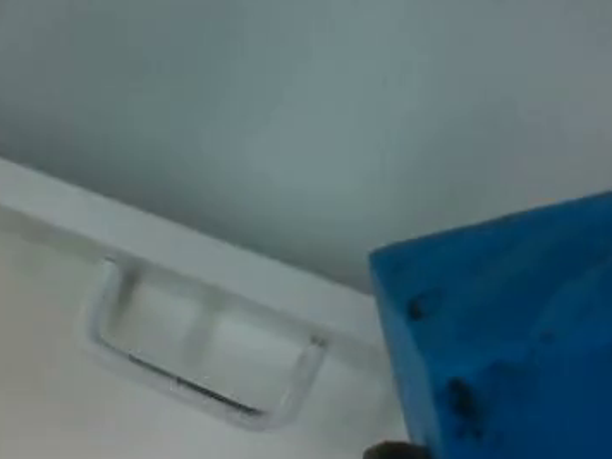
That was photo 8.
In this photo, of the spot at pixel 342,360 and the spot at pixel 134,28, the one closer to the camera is the spot at pixel 342,360.
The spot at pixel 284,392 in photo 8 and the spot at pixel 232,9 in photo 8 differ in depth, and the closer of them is the spot at pixel 284,392 in photo 8.
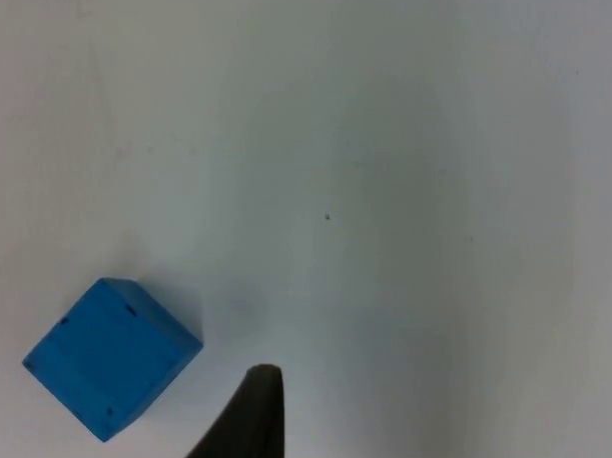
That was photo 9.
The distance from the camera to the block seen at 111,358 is 25.9 cm.
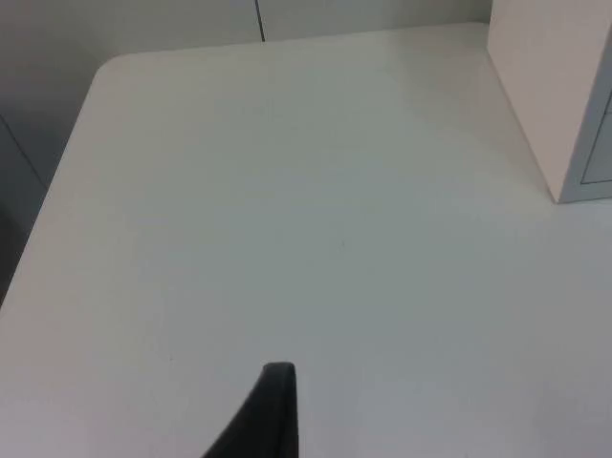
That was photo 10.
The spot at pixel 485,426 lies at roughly 40.1 cm from the camera.
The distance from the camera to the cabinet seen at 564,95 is 48.4 cm.
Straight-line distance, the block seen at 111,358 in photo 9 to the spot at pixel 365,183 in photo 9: 14.8 cm.
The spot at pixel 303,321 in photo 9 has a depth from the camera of 30.5 cm.
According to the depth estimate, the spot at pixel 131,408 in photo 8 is 31.0 cm from the camera.
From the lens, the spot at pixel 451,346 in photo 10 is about 44.4 cm away.
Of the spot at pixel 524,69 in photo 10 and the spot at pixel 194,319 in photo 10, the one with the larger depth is the spot at pixel 524,69 in photo 10.
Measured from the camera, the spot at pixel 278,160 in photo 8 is 33.5 cm away.
